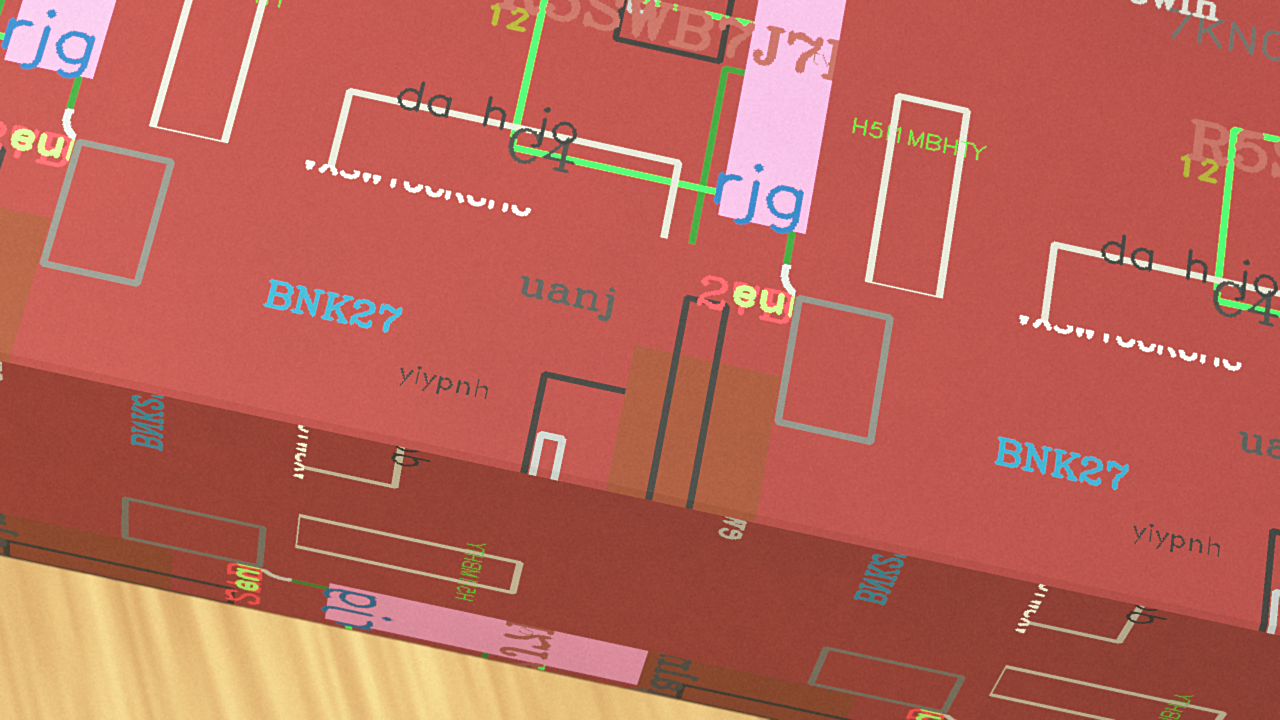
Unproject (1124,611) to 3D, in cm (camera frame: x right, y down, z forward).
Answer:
(6.2, 3.2, 45.9)

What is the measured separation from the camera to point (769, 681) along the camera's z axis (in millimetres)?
495

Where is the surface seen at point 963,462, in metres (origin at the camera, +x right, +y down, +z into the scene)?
(0.042, 0.013, 0.462)

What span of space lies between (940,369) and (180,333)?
99 millimetres

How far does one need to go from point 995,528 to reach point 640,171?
68 millimetres

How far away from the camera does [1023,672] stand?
0.48 meters

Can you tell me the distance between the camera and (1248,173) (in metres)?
0.49

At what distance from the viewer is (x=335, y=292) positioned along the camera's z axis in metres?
0.46

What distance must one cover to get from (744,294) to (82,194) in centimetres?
8.7

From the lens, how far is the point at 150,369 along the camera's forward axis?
45.3cm

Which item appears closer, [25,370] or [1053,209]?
[25,370]

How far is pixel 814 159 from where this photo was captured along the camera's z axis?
1.578 ft

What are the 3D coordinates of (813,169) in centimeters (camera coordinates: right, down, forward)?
(2.3, -2.6, 48.0)

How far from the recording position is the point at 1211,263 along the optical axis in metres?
0.48

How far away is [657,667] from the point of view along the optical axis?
498 mm

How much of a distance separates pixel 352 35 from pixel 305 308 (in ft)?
0.14

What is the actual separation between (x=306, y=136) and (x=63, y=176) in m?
0.03

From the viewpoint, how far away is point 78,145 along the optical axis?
0.47m

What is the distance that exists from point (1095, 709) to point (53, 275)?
0.497 feet
